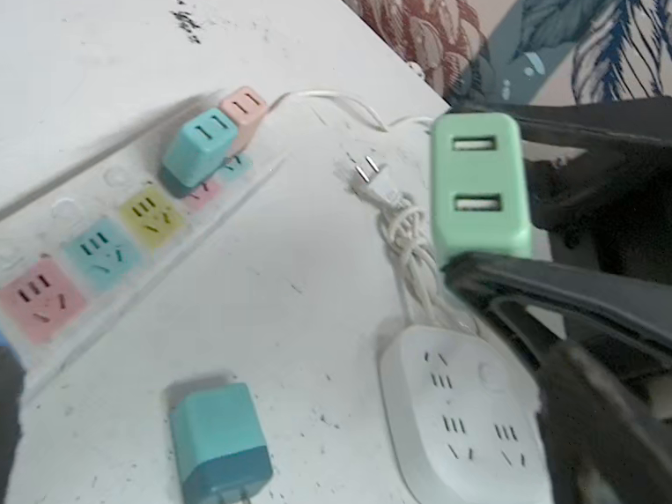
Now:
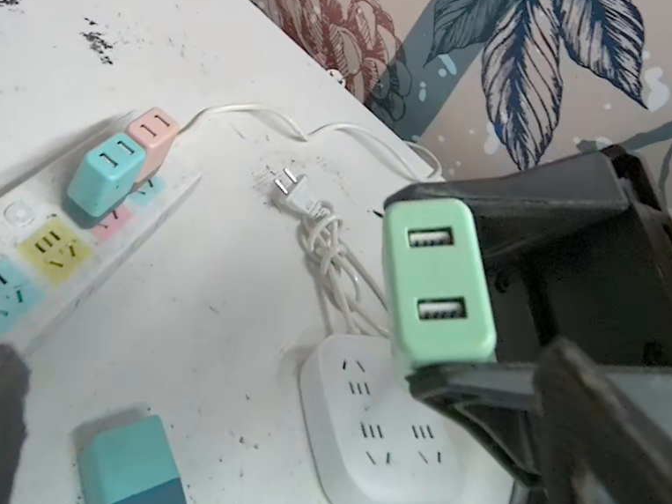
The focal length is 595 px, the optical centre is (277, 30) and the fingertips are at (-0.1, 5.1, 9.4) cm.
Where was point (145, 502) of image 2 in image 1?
[234, 464]
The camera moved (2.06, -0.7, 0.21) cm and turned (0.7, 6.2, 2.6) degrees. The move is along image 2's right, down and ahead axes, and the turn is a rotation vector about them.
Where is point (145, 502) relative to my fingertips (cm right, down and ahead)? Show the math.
In image 1: (234, 464)
Lens distortion: small
With the camera's turn undone = (234, 464) rotated by (-0.7, -6.2, -2.6) degrees = (188, 484)
Shift in x = 188 − 145 = 43 px
Pixels from centre = 188 − 277 = -89 px
Depth = (focal length × move right − pixels from centre × move ahead) ÷ shift = (595 × 2.06 − (-89) × 0.21) ÷ 43 = (1225.7 − (-18.69)) ÷ 43 = 1244.39 ÷ 43 = 28.9 cm
Right of the camera ≈ -6.4 cm
Down from the camera ≈ 21.6 cm
Offset = (right, down, depth) − fingertips = (-6.4, 21.6, 28.9) − (-0.1, 5.1, 9.4) = (-6.3, 16.5, 19.5) cm
Between the fingers? no
